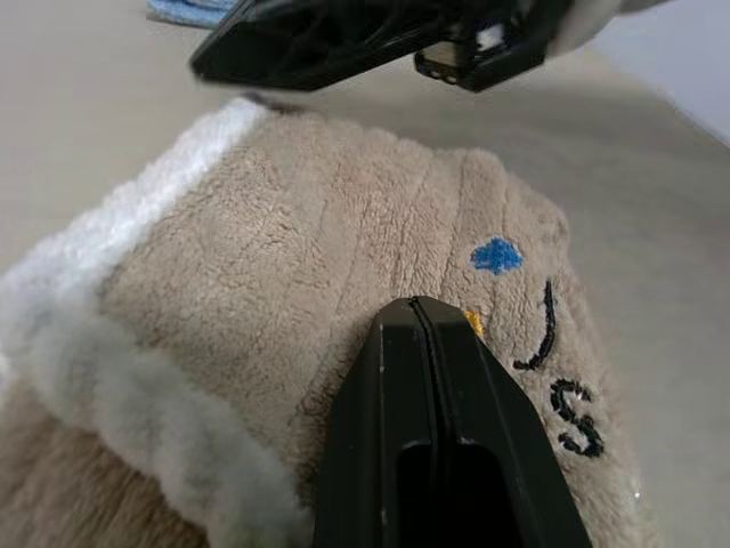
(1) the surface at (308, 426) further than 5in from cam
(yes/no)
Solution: no
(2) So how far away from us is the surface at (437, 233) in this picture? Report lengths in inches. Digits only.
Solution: 5
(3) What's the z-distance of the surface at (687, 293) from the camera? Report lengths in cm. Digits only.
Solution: 16
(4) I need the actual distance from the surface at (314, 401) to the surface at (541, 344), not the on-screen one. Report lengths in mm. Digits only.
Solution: 59
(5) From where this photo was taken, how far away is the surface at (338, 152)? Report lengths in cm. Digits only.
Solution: 14
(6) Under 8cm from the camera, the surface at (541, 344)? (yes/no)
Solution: no
